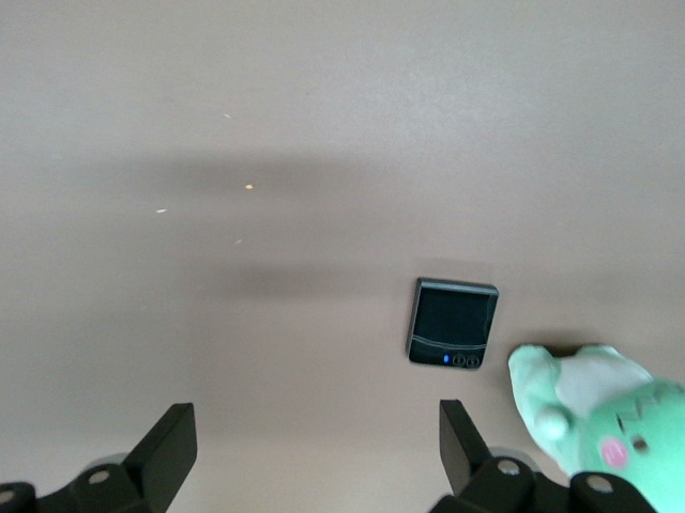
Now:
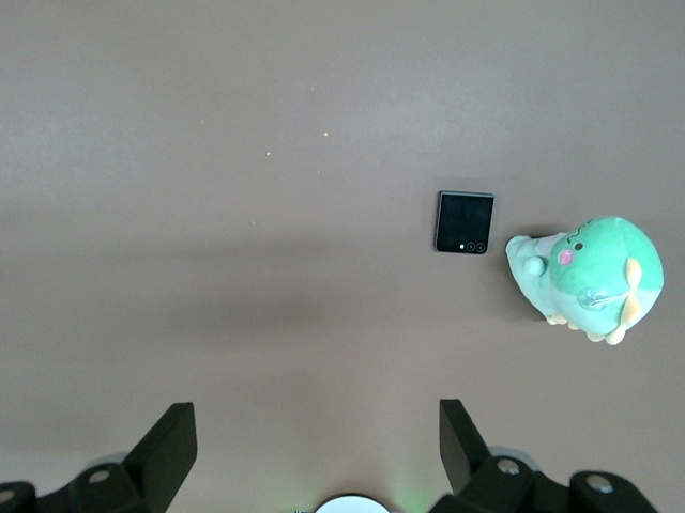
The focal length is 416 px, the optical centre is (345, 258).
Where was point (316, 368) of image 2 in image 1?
[238, 494]
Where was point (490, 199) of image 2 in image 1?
[492, 297]
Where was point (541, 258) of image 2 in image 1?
[564, 413]
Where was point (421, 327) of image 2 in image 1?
[382, 453]
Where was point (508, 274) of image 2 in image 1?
[509, 396]
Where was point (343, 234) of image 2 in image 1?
[274, 330]
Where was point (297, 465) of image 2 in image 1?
out of view
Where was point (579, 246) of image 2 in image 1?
[641, 445]
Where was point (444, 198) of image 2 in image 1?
[425, 292]
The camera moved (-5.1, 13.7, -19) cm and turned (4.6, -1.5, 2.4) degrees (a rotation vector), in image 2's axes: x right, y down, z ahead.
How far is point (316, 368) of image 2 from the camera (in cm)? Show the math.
In image 1: (238, 494)
Lens distortion: small
Without the rotation = (238, 494) rotated by (-4.6, 1.5, -2.4) degrees = (255, 543)
Shift in y = 543 - 368 = 175 px
Pixels from centre = 543 - 258 = 285 px
Depth = (focal length * move down - pixels from centre * move ahead) / shift = (416 * 13.7 - 285 * (-19)) / 175 = (5699.2 - (-5415)) / 175 = 11114.2 / 175 = 63.5 cm
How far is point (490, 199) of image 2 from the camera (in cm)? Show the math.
In image 1: (492, 297)
Lens distortion: small
Without the rotation = (492, 297) rotated by (-4.6, 1.5, -2.4) degrees = (508, 325)
Shift in y = 325 - 199 = 126 px
Pixels from centre = 325 - 258 = 67 px
Depth = (focal length * move down - pixels from centre * move ahead) / shift = (416 * 13.7 - 67 * (-19)) / 126 = (5699.2 - (-1273)) / 126 = 6972.2 / 126 = 55.3 cm
